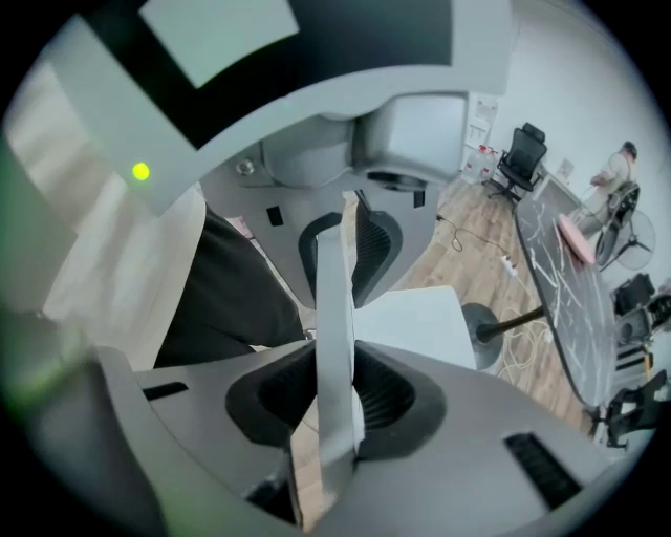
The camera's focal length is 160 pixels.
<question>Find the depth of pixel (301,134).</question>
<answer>Approx. 8.9 cm</answer>
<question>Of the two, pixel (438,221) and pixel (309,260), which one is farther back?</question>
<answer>Pixel (438,221)</answer>
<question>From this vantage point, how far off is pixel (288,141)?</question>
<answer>Approx. 8.9 cm</answer>
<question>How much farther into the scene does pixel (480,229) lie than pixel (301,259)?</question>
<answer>Approx. 111.0 cm</answer>
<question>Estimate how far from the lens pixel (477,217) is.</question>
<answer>Approx. 130.1 cm</answer>
